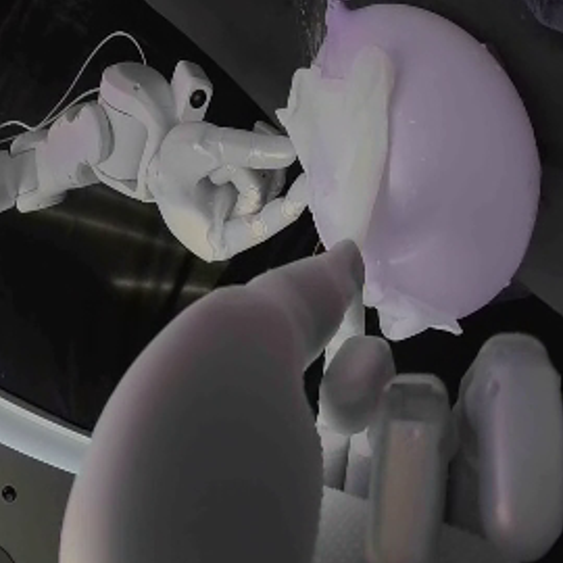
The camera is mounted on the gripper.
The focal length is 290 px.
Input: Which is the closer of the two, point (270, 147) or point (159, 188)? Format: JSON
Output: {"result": "point (270, 147)"}
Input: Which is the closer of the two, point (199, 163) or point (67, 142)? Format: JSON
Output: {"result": "point (199, 163)"}
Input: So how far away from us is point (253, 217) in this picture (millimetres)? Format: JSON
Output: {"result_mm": 255}
